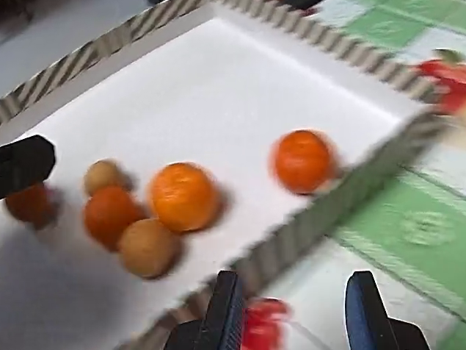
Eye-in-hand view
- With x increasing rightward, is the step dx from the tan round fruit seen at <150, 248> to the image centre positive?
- Yes
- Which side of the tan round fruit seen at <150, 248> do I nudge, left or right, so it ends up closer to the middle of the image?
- Left
